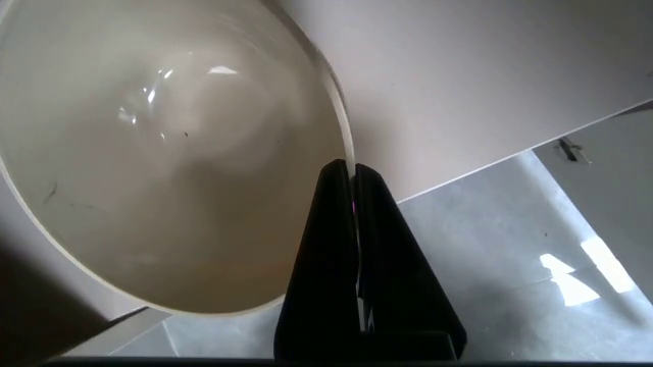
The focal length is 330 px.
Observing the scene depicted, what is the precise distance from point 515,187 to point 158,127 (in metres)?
0.534

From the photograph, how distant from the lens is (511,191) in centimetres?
54.7

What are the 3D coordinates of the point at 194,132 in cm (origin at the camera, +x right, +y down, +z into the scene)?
(-8.5, -3.3, 21.5)

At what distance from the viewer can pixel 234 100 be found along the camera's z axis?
206 mm

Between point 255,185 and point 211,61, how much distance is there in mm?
78

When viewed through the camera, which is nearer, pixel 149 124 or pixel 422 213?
pixel 149 124

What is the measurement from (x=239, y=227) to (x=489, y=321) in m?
0.541

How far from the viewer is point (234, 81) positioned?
20.2cm

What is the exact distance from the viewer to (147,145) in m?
0.207

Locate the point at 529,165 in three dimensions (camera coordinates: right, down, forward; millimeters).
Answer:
(327, -29, 537)

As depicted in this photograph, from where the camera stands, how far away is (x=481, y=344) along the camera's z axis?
0.584 metres

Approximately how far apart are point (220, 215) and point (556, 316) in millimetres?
596

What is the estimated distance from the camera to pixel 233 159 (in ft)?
0.708

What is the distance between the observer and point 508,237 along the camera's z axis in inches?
21.79

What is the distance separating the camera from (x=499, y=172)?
1.804 ft

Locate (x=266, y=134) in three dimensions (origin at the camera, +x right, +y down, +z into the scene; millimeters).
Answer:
(-36, -30, 205)

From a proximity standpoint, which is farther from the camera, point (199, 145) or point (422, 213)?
point (422, 213)

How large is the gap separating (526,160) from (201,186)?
0.521 meters

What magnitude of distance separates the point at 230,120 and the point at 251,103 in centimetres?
1.9

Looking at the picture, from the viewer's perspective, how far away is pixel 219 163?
21.7 cm

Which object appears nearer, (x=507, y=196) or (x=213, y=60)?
(x=213, y=60)
